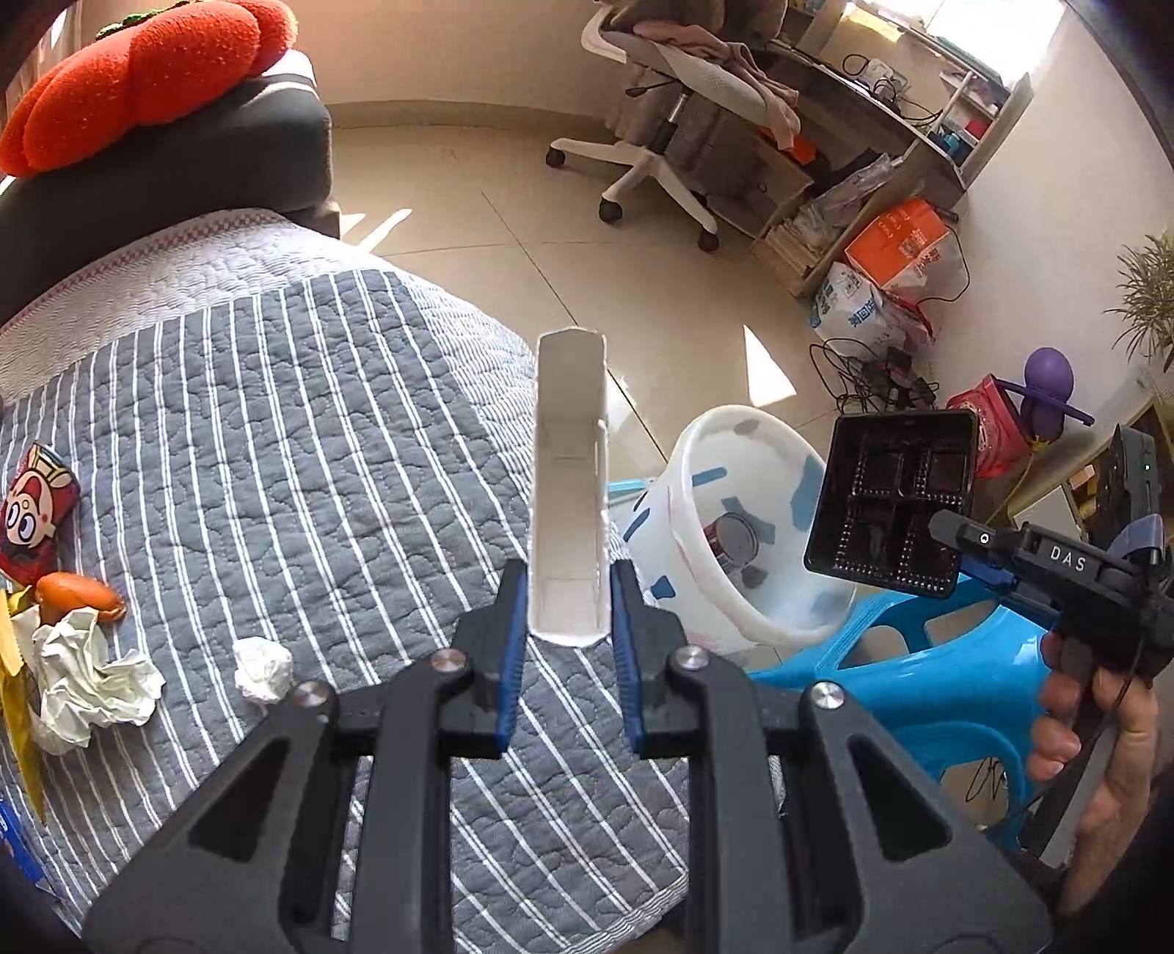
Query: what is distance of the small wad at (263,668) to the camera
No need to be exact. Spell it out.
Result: six inches
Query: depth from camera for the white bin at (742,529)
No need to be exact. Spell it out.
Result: sixteen inches
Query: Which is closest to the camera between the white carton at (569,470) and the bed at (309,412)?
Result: the white carton
